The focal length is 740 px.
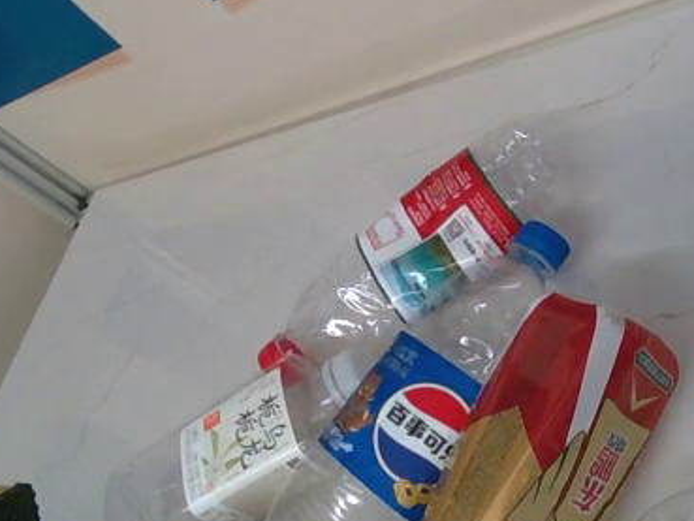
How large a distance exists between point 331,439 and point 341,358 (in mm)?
55

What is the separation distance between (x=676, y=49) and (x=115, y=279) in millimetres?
537

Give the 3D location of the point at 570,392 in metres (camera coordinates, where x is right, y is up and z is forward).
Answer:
(0.094, -0.055, 0.304)

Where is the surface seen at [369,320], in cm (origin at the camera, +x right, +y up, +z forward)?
(1.5, -3.9, 47.4)

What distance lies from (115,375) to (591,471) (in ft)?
1.48

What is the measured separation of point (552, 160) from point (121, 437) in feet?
1.28

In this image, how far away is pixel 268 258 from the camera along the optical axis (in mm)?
601

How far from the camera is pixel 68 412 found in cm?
65.7

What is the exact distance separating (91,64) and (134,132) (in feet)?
0.31

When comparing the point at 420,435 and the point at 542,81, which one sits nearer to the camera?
the point at 420,435

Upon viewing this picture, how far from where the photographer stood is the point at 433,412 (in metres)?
0.37

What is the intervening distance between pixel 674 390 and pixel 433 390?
117 mm

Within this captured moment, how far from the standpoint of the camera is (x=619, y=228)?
412 millimetres

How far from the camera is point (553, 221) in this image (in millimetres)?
442

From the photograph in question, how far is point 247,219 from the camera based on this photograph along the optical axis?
25.65 inches

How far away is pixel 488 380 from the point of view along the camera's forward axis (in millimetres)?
340

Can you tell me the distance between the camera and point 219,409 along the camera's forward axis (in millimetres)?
462

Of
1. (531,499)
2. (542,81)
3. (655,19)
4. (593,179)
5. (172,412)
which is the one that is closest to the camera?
(531,499)

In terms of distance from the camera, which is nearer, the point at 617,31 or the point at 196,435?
the point at 196,435

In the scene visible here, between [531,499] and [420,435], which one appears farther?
[420,435]

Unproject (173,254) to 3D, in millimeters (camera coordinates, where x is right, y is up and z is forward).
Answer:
(-158, 5, 691)

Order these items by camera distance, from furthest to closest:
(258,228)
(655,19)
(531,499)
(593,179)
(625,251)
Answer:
(258,228) → (655,19) → (593,179) → (625,251) → (531,499)

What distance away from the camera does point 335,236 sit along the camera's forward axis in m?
0.56
